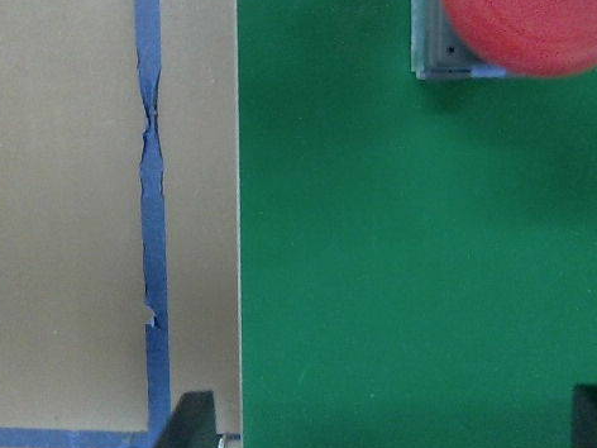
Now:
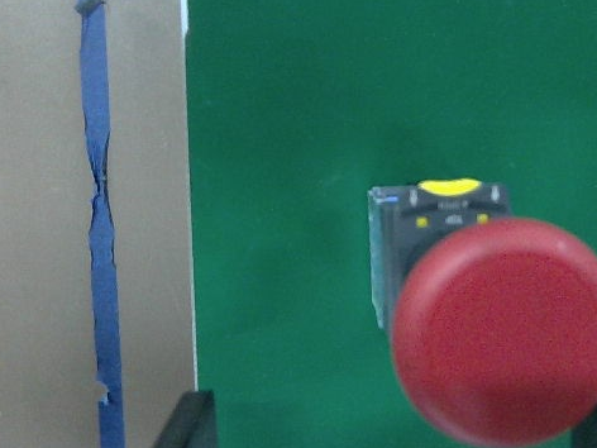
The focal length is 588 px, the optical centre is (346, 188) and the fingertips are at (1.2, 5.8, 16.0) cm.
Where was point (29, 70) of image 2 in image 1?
[87, 7]
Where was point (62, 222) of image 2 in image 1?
[115, 154]
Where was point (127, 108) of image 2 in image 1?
[177, 45]
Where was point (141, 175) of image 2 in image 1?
[189, 111]
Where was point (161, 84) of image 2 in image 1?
[209, 22]
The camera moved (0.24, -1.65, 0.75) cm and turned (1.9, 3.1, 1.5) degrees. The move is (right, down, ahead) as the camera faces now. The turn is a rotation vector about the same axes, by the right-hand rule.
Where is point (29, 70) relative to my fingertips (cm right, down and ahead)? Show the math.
In image 1: (87, 7)
Lens distortion: small
Without the rotation = (87, 7) rotated by (-1.9, -3.1, -1.5) degrees = (46, 31)
Disparity in y = 31 - 70 = -39 px
Pixels from centre = 31 - 188 = -157 px
Depth = (focal length * move down - pixels from centre * move ahead) / disparity = (588 * (-1.65) - (-157) * 0.75) / (-39) = (-970.2 - (-117.75)) / (-39) = -852.45 / (-39) = 21.9 cm
Right of the camera = (x - centre x) * depth / focal length = (29 - 346) * 21.9 / 588 = -11.8 cm
Down from the camera = (y - centre y) * depth / focal length = (70 - 188) * 21.9 / 588 = -4.4 cm
Offset = (right, down, depth) - fingertips = (-11.8, -4.4, 21.9) - (1.2, 5.8, 16.0) = (-13.0, -10.2, 5.9) cm
Would the fingertips close on that exact spot? no
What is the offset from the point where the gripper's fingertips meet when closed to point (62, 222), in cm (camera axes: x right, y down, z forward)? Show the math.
In image 1: (115, 154)
Lens distortion: small
Without the rotation = (115, 154) rotated by (-1.9, -3.1, -1.5) degrees = (77, 180)
Disparity in y = 180 - 222 = -42 px
Pixels from centre = 180 - 188 = -8 px
Depth = (focal length * move down - pixels from centre * move ahead) / disparity = (588 * (-1.65) - (-8) * 0.75) / (-42) = (-970.2 - (-6)) / (-42) = -964.2 / (-42) = 23.0 cm
Right of the camera = (x - centre x) * depth / focal length = (62 - 346) * 23.0 / 588 = -11.1 cm
Down from the camera = (y - centre y) * depth / focal length = (222 - 188) * 23.0 / 588 = 1.3 cm
Offset = (right, down, depth) - fingertips = (-11.1, 1.3, 23.0) - (1.2, 5.8, 16.0) = (-12.3, -4.5, 7.0) cm
Would the fingertips close on that exact spot? no
